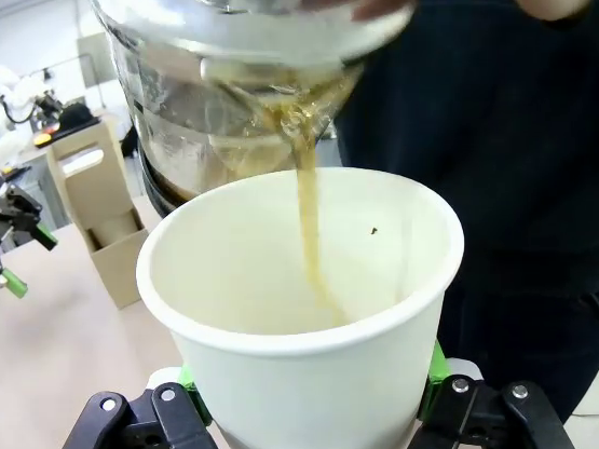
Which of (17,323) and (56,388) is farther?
(17,323)

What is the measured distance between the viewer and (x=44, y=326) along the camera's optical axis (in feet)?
1.518

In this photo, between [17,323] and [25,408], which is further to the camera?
[17,323]

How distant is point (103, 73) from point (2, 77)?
12.794ft

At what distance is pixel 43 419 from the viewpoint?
0.320m

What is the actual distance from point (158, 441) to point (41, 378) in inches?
16.08

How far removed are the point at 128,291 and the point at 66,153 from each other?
0.662 ft

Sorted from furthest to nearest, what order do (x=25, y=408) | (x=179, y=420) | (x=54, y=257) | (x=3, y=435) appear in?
(x=54, y=257) > (x=25, y=408) > (x=3, y=435) > (x=179, y=420)

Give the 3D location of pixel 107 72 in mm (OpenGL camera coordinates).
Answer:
(-2948, 2343, -5260)

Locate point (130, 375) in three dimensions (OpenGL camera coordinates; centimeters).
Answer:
(-18.3, -16.2, -37.7)

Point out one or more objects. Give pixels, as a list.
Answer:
- drink (308, 212)
- cup (309, 331)

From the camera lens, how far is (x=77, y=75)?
498.1 centimetres

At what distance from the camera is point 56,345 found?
42.7 centimetres

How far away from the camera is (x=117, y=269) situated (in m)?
0.467

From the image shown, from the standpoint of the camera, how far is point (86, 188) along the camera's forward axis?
0.483m

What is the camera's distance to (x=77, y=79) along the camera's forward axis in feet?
16.441

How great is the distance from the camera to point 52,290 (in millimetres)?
543

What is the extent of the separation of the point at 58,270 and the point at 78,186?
0.709 ft
